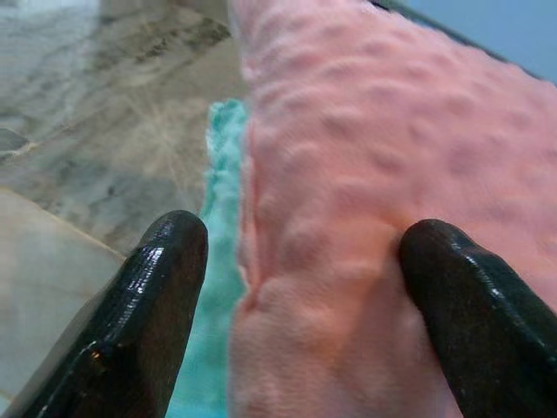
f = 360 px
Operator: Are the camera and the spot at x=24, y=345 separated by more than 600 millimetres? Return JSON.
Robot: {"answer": false}
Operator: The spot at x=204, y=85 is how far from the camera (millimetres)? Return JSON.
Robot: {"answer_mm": 903}
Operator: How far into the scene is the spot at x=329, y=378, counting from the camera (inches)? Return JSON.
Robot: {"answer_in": 3.2}
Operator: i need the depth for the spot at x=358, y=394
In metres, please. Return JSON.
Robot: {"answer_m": 0.081}
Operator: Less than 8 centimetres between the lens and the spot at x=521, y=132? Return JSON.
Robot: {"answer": false}
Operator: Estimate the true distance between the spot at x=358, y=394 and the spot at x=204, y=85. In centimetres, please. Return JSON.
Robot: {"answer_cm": 92.1}
